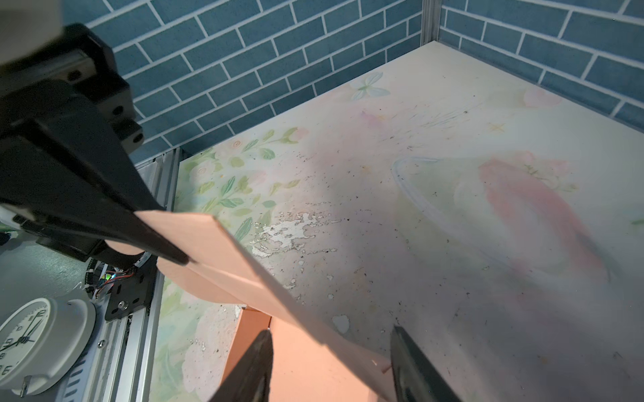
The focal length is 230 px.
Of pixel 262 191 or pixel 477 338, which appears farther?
pixel 262 191

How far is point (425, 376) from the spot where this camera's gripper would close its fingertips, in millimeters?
41

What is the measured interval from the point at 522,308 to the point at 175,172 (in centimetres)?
66.7

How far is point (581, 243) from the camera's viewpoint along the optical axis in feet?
0.826

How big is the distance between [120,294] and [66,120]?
388 mm

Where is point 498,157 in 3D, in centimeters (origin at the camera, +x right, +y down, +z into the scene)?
(25.6, -7.4, 34.0)

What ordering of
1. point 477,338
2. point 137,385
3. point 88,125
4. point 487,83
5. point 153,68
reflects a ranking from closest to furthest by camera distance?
1. point 88,125
2. point 477,338
3. point 137,385
4. point 487,83
5. point 153,68

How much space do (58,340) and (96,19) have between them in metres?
0.501

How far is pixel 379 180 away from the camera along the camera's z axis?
0.373 m

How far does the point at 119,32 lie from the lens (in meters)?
0.433

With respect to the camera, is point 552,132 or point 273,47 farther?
point 273,47

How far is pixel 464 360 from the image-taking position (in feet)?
0.725

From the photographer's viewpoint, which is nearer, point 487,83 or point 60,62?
point 60,62

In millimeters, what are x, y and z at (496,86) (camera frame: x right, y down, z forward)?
(319, -219, 429)

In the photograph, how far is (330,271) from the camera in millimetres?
306

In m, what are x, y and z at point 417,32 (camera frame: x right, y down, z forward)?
(0.247, -0.457, 0.625)

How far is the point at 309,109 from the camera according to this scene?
0.551 m

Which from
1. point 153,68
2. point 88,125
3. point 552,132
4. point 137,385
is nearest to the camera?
point 88,125

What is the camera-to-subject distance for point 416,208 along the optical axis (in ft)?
1.074

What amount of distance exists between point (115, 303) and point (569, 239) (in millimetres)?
625

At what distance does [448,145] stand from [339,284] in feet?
0.915

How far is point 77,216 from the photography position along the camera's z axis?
93mm

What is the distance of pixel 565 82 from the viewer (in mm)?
396

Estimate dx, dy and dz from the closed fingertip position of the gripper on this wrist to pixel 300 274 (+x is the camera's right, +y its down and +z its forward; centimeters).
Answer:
(-3.6, 3.3, 22.0)

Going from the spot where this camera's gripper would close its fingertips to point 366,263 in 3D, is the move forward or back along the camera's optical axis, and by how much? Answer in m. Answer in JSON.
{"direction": "forward", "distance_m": 0.206}

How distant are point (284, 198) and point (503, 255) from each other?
320mm

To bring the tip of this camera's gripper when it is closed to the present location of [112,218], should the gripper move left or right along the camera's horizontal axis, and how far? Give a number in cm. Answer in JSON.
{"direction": "left", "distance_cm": 9.5}
